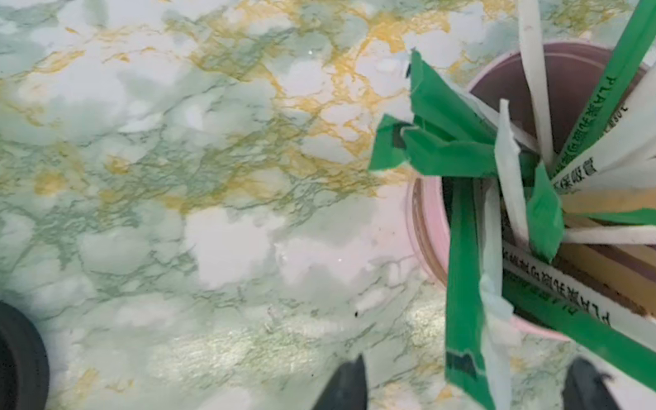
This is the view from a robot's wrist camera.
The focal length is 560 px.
How far is the surface at (2, 343) from the surface at (106, 302) in centimetres? Roughly is fine. Digits only. 5
How far back from the lens is the surface at (297, 76) in centimetres? Roughly is fine. Digits only. 37
At what distance from the camera does the surface at (2, 343) appear in centimetres? Roughly is fine. Digits only. 35
Distance of the surface at (106, 302) from the lens in centimetres? Roughly is fine. Digits only. 38
Tell me how far into the scene the surface at (78, 273) sits, measured from the camera. Report lengths in centimetres. Roughly is fine. Digits only. 38
Please report the distance between the lens and the surface at (298, 362). Report lengths in centimetres. Roughly is fine. Digits only. 37
